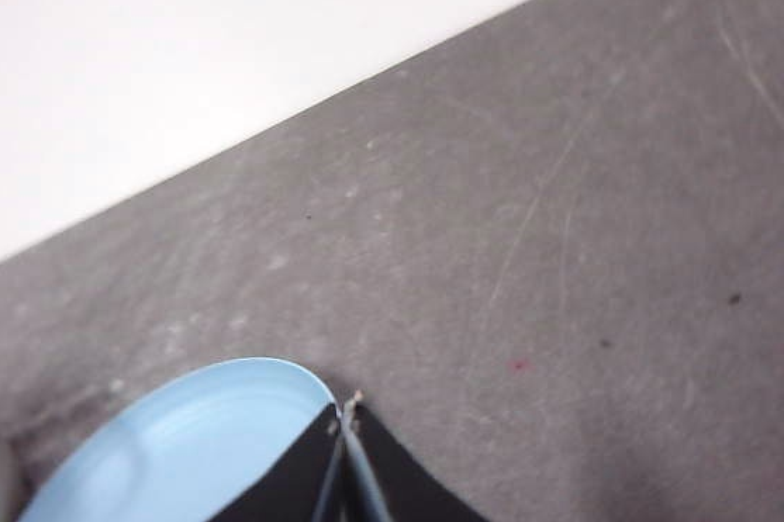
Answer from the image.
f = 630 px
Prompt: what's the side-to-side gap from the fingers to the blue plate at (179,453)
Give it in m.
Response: left by 0.092 m

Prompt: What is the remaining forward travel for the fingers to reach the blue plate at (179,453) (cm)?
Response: 18.3 cm

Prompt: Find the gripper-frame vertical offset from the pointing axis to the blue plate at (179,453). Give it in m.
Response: down by 0.138 m

